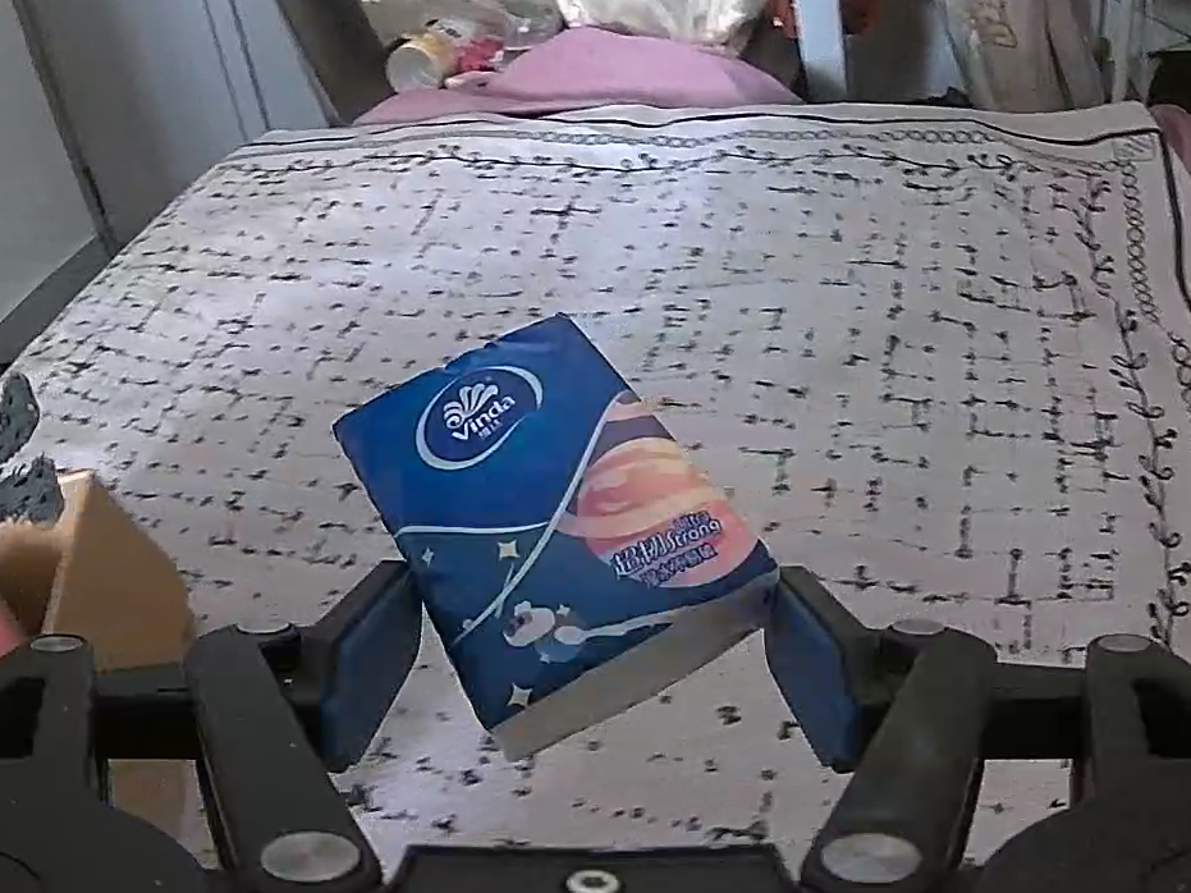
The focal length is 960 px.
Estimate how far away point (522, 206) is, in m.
0.639
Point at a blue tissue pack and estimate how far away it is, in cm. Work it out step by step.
Location: (568, 545)
Edge pixels: (423, 593), (688, 457)
Span in the image = sqrt((688 - 423)**2 + (593 - 457)**2) = 298 px
Actual span ~ 4.3 cm
Depth = focal length * actual span / span in the image = 960 * 4.3 / 298 = 13.9 cm
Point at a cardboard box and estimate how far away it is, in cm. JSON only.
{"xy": [86, 573], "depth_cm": 30.6}
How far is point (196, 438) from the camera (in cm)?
50.5
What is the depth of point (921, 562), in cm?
35.2
